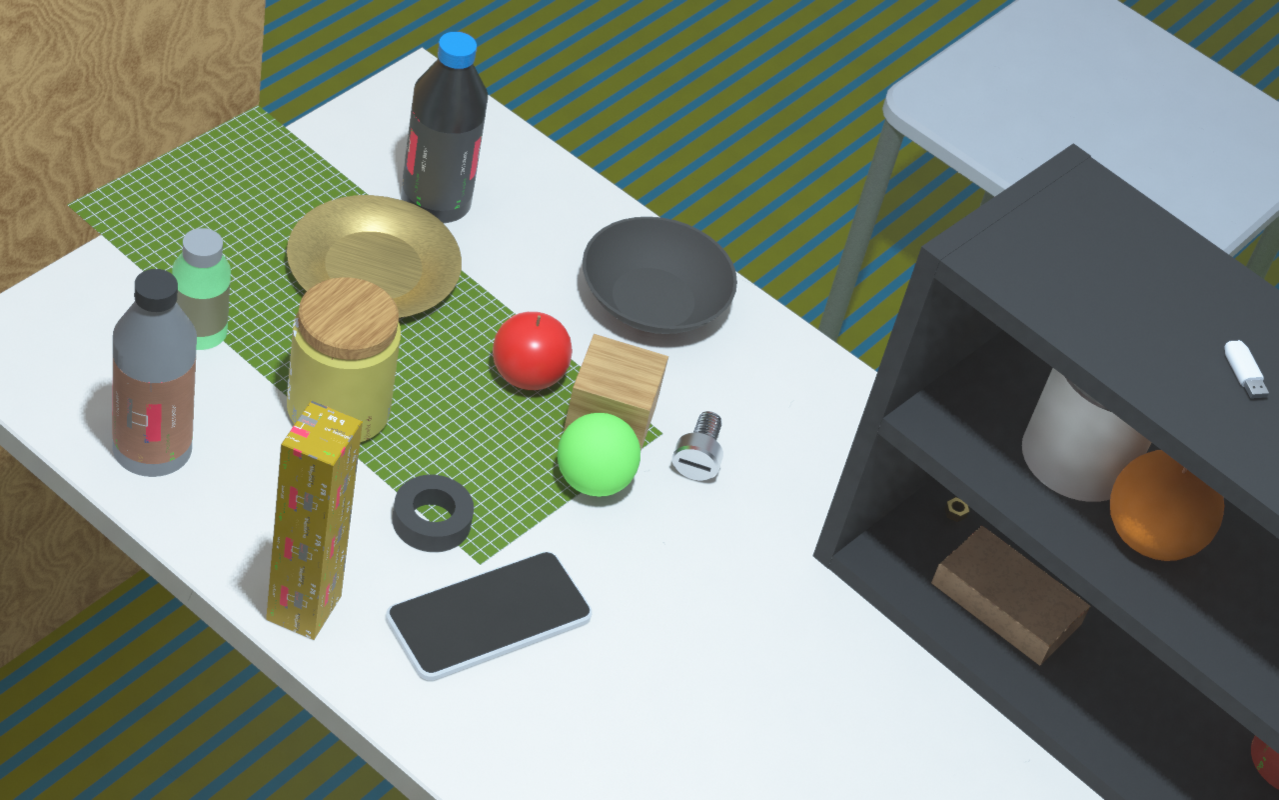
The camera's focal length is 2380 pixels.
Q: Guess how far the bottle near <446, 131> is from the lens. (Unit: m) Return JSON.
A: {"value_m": 1.93}
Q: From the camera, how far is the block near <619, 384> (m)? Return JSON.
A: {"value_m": 1.84}
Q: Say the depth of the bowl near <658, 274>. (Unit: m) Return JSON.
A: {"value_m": 2.01}
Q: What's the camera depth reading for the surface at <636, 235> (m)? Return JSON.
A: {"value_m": 2.01}
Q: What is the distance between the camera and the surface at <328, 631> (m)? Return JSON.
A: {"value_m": 1.71}
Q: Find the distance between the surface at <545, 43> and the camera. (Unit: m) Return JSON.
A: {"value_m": 3.54}
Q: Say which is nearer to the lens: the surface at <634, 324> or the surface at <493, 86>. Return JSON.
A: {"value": "surface at <634, 324>"}
